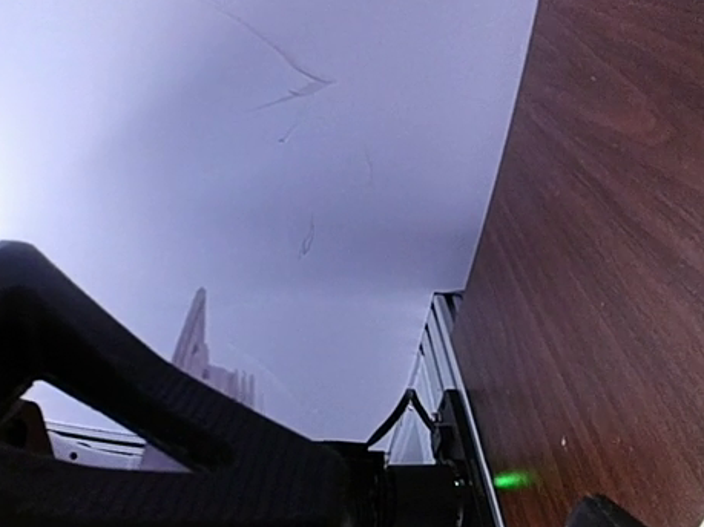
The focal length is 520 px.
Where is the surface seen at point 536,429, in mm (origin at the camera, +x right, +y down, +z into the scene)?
(114, 103, 298)

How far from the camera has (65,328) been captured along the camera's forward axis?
0.253 ft

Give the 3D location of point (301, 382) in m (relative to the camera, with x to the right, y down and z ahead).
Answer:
(-0.061, 0.142, 0.611)

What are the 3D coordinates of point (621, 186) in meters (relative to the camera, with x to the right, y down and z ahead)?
(0.132, -0.038, 0.229)

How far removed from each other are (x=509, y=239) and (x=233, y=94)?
253 mm

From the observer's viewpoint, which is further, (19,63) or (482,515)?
(19,63)

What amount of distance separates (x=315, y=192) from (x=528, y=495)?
1.025 ft

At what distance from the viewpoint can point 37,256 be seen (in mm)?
87

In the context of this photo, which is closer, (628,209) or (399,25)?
(628,209)

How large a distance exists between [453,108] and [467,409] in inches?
10.12

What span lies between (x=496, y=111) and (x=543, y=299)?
0.639ft

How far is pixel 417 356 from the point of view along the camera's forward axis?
59.2 centimetres

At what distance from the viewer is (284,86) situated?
414 mm

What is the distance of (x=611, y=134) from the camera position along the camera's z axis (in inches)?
9.36

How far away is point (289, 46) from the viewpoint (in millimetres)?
394

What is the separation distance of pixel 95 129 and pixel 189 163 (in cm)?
9.5

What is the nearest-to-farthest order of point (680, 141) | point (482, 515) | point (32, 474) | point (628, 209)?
point (32, 474) → point (680, 141) → point (628, 209) → point (482, 515)

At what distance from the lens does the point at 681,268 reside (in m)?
0.183

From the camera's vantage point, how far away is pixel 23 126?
41.2 cm

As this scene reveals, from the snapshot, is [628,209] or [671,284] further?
[628,209]

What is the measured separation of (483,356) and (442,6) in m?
0.278

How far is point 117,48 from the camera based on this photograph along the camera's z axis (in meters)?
0.382

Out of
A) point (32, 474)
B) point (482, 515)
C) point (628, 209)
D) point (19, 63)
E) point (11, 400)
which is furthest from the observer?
point (19, 63)
